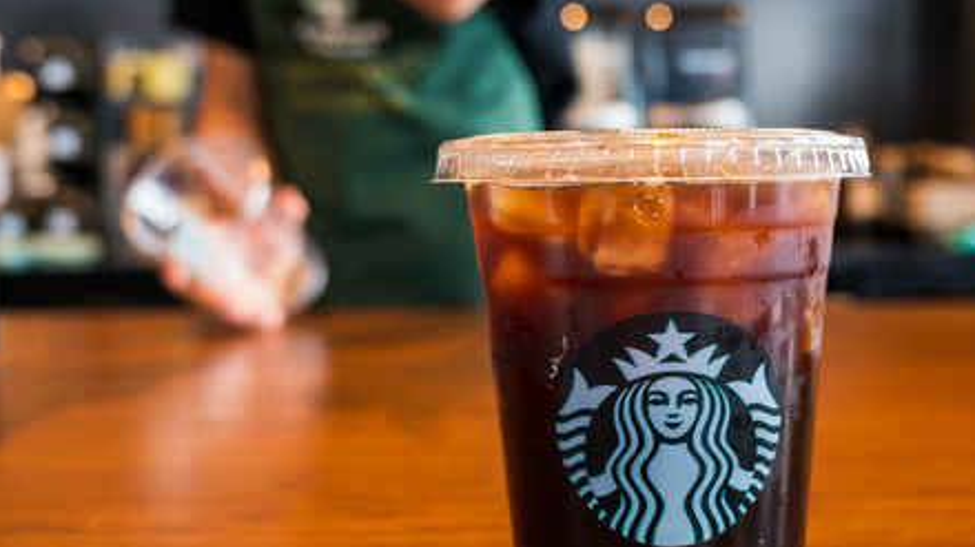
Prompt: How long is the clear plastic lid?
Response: Maybe 10 cm.

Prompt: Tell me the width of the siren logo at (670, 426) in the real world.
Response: Roughly 5 cm.

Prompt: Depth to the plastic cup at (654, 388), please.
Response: Maybe 37 cm.

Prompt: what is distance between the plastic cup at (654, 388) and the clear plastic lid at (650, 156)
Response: It's about 5 cm.

